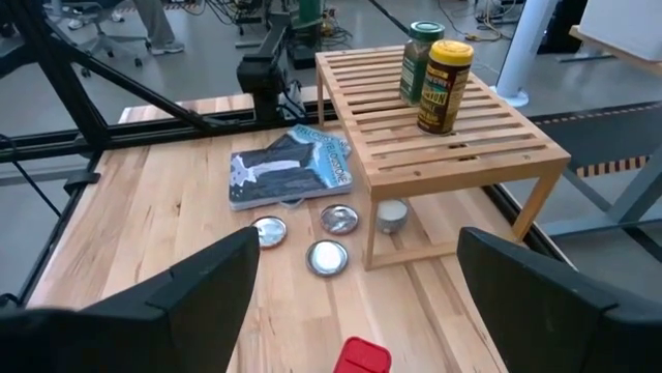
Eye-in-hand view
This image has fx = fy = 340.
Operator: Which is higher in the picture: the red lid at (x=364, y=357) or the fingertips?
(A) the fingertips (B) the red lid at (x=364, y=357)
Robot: A
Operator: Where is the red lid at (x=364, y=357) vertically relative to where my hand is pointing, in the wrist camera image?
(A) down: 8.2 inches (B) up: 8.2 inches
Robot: A
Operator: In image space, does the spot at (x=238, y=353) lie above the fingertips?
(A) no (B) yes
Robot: A
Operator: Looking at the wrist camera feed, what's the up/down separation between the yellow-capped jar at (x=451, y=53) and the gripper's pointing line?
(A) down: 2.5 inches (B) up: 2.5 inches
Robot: B
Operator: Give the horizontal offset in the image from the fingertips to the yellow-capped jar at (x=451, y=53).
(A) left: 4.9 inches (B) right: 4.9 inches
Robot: B
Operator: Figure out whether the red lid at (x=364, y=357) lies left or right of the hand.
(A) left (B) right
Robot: B
